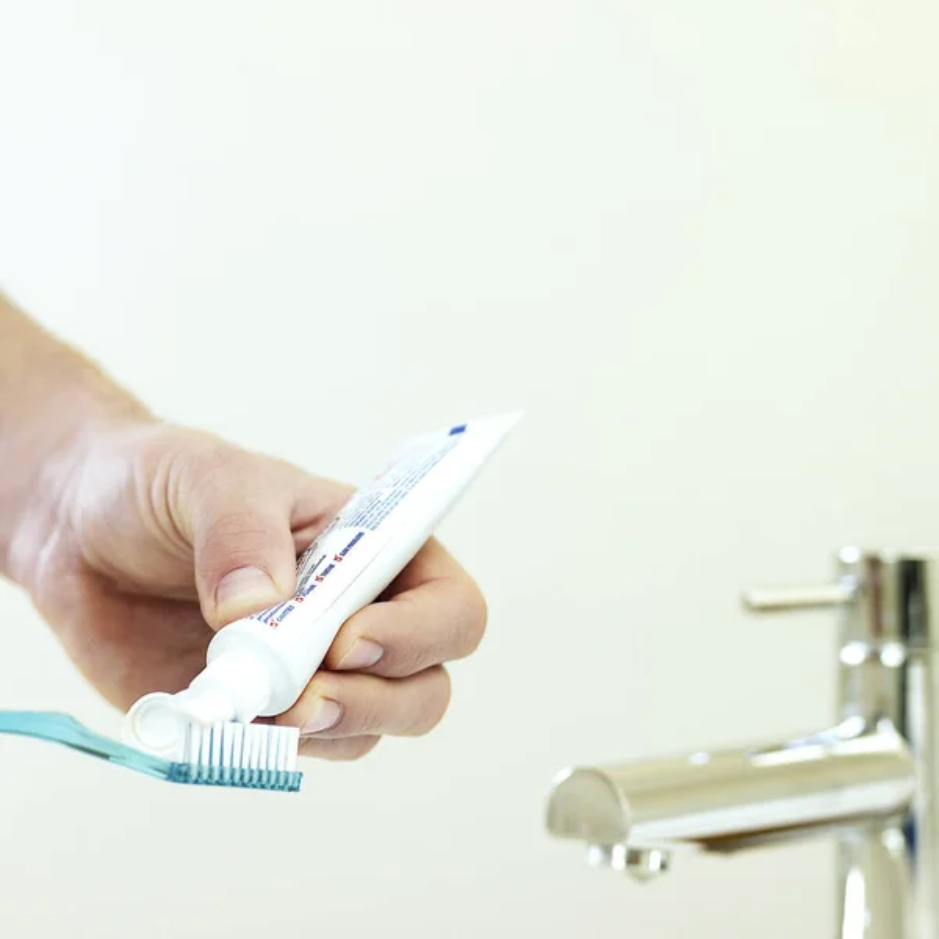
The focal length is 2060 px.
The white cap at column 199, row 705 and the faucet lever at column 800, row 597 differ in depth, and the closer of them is the white cap.
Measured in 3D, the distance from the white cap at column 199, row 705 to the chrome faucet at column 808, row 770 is 19 centimetres.
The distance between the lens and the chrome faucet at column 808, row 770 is 62 centimetres.
